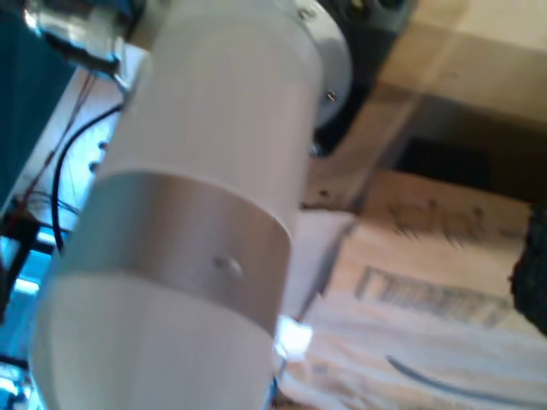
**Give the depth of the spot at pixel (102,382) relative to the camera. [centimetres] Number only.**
15.5

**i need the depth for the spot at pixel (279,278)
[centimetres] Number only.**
20.1

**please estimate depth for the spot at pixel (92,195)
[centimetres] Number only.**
20.0

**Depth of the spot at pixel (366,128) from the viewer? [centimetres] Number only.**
33.7

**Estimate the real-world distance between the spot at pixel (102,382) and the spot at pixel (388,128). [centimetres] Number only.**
24.1

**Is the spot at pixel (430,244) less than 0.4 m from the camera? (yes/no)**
Yes

